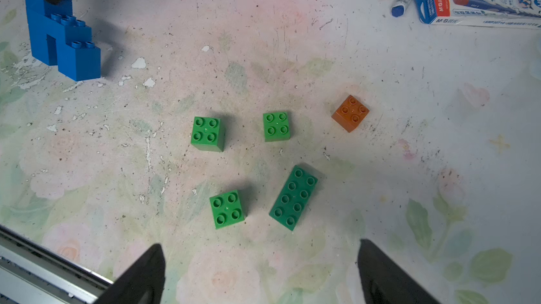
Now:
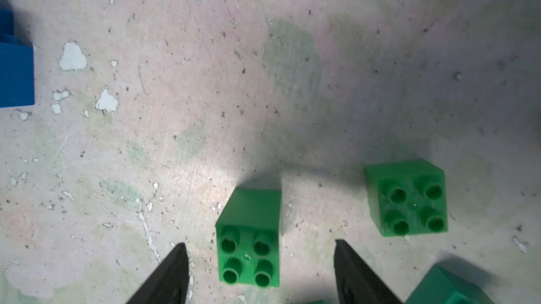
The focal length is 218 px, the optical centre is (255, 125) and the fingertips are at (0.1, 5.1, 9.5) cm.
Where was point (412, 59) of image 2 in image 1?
[280, 79]
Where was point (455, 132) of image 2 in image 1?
[297, 107]
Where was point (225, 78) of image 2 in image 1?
[207, 79]
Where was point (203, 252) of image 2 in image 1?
[178, 161]
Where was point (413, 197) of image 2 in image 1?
[277, 120]
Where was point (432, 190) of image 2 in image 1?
[284, 117]
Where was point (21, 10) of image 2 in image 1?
[122, 43]
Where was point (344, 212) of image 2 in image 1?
[253, 139]
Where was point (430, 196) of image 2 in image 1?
[282, 119]
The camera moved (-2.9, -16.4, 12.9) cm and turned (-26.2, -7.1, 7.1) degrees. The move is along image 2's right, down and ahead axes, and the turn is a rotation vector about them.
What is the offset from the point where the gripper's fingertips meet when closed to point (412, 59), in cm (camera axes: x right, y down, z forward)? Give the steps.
Match in image 1: (280, 79)
Lens distortion: small
Corrected for the turn = (280, 79) rotated by (26.2, 7.1, -7.1) degrees = (303, -55)
Disparity in y = -55 − 59 = -114 px
Pixels from centre = -55 − 125 = -180 px
Depth = (focal length × move down − pixels from centre × move ahead) / disparity = (218 × (-16.4) − (-180) × 12.9) / (-114) = (-3575.2 − (-2322)) / (-114) = -1253.2 / (-114) = 11.0 cm
Right of the camera ≈ 7.9 cm
Down from the camera ≈ -3.2 cm
Offset = (right, down, depth) − fingertips = (7.9, -3.2, 11.0) − (0.1, 5.1, 9.5) = (7.8, -8.3, 1.5) cm
Would the fingertips close on that exact spot? no
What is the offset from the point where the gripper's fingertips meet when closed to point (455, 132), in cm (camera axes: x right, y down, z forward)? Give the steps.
Match in image 1: (297, 107)
Lens distortion: small
Corrected for the turn = (297, 107) rotated by (26.2, 7.1, -7.1) degrees = (326, -17)
Disparity in y = -17 − 132 = -149 px
Pixels from centre = -17 − 125 = -142 px
Depth = (focal length × move down − pixels from centre × move ahead) / disparity = (218 × (-16.4) − (-142) × 12.9) / (-149) = (-3575.2 − (-1831.8)) / (-149) = -1743.4 / (-149) = 11.7 cm
Right of the camera = (x − centre x) × depth / focal length = (455 − 255) × 11.7 / 218 = 10.7 cm
Down from the camera = (y − centre y) × depth / focal length = (132 − 125) × 11.7 / 218 = 0.4 cm
Offset = (right, down, depth) − fingertips = (10.7, 0.4, 11.7) − (0.1, 5.1, 9.5) = (10.6, -4.7, 2.2) cm
Would the fingertips close on that exact spot? no
